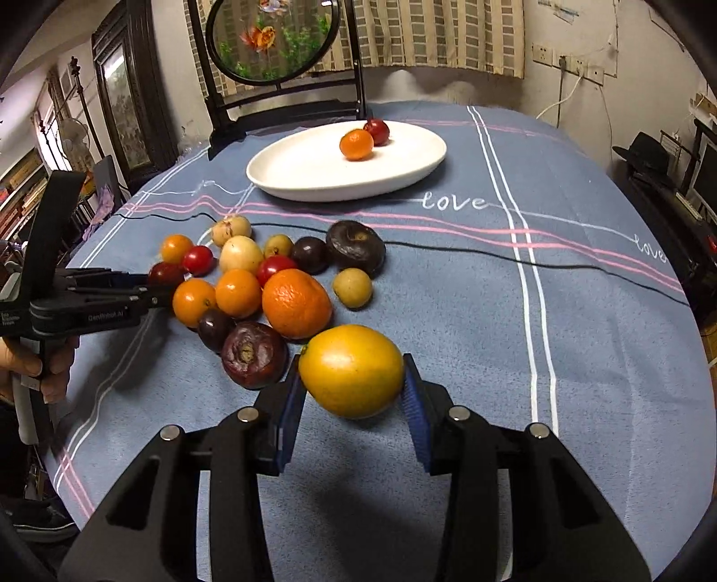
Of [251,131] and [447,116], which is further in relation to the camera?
[251,131]

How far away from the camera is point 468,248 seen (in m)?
0.20

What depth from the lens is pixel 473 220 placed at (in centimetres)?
22.5

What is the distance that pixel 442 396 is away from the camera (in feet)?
0.28

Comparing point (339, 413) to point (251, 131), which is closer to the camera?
point (339, 413)

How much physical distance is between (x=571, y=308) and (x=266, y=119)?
627 millimetres

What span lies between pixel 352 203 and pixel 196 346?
195mm

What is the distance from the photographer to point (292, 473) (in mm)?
116

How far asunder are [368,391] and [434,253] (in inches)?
5.65

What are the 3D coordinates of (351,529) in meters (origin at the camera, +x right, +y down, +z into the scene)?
(-0.002, 0.113, 0.095)

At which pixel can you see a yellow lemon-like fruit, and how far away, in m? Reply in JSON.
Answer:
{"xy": [350, 371], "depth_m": 0.095}

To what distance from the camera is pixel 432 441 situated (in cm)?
6.8

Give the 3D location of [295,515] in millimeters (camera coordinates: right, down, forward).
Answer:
(-29, 110, 101)

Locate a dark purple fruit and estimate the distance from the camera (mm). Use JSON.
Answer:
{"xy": [252, 353], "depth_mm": 151}

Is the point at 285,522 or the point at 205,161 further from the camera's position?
the point at 205,161

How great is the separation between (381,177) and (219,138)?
50.5cm

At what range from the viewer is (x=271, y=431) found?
0.07m

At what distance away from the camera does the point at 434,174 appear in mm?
291

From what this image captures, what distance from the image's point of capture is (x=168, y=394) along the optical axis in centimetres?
15.1
